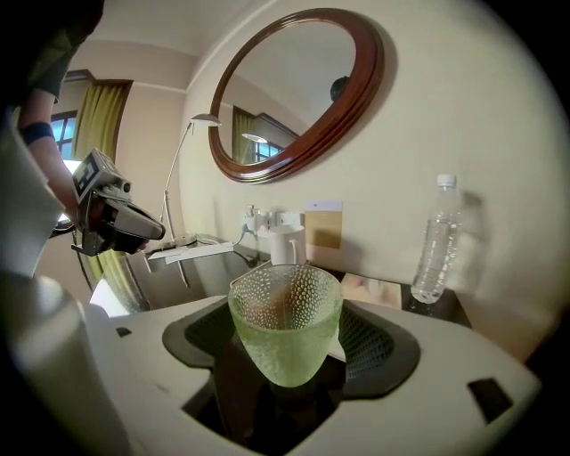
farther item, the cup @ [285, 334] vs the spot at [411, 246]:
The spot at [411, 246]
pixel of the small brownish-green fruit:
Not visible
